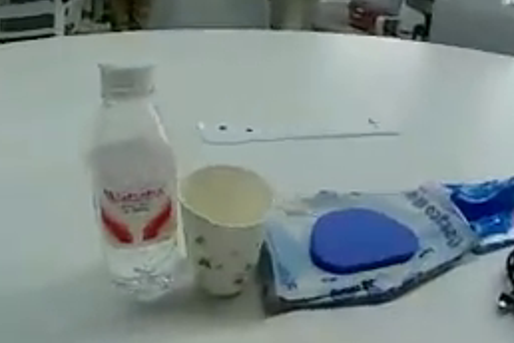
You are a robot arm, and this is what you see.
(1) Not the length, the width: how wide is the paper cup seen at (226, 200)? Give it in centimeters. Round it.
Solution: 5 centimeters
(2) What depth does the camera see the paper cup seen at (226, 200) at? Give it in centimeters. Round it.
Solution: 32 centimeters
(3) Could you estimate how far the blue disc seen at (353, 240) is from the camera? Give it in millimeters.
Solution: 364 millimeters
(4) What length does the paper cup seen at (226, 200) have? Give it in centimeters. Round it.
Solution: 10 centimeters
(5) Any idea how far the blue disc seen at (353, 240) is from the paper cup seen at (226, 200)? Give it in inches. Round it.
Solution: 5 inches
